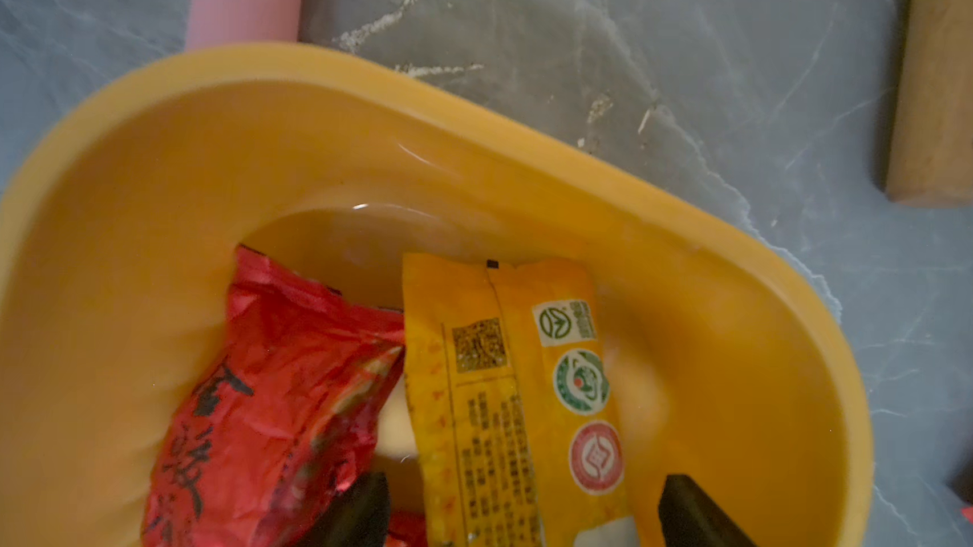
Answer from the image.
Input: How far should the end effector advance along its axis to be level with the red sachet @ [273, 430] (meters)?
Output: Approx. 0.006 m.
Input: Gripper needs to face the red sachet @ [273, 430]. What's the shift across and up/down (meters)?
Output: Left 0.060 m; up 0.015 m.
